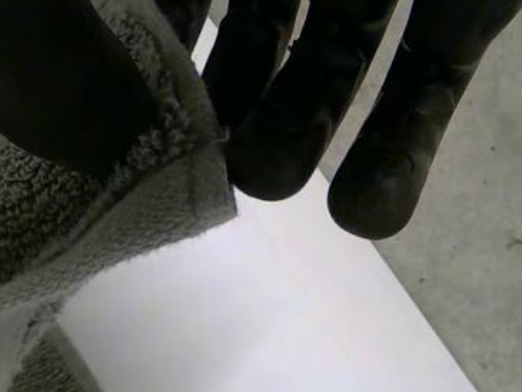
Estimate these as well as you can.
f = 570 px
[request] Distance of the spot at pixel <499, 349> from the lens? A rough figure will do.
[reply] The camera is 54 cm from the spot at pixel <499, 349>.
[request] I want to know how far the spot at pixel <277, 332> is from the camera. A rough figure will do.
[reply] I'd estimate 39 cm.
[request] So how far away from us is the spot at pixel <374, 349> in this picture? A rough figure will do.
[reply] 46 cm or so.
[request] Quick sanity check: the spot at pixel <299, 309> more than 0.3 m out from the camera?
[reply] Yep
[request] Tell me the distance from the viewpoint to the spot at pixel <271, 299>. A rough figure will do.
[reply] The depth is 41 cm.
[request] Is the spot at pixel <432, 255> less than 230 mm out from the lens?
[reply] Nope
